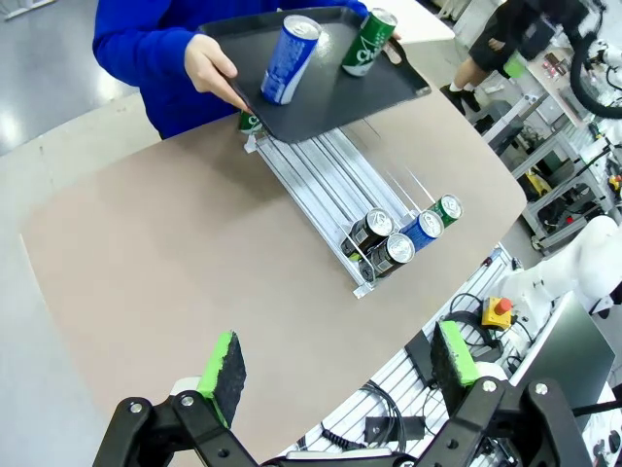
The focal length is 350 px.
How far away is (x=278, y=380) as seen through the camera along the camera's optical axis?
21.11 inches

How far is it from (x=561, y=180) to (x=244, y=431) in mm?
2703

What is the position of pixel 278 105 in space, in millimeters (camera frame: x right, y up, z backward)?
(-51, 210, -530)

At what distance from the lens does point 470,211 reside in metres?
0.837

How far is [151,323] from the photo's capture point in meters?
0.508

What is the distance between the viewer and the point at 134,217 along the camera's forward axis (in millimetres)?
567

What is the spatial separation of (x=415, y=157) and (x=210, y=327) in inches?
24.81

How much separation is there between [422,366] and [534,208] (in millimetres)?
1919

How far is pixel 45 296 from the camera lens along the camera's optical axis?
460mm

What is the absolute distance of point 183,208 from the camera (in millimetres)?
602

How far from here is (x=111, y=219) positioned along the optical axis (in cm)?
55.1

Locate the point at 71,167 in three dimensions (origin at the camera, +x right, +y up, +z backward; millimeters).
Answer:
(-1164, 342, -1411)

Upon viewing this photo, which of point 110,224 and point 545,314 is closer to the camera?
point 110,224

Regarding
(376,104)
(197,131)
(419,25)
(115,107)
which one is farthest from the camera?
(115,107)

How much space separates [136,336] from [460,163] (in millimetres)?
875

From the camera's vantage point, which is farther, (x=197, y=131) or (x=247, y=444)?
(x=197, y=131)

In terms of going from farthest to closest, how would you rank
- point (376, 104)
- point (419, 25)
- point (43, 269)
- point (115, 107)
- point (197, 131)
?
point (115, 107) → point (419, 25) → point (197, 131) → point (376, 104) → point (43, 269)

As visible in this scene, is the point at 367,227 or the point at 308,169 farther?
the point at 308,169

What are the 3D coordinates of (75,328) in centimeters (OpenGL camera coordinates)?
(-37.6, -14.4, -46.1)

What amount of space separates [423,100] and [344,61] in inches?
18.20

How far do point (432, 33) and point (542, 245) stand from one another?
1726 millimetres

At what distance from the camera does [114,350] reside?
471 mm

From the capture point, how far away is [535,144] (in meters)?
2.549
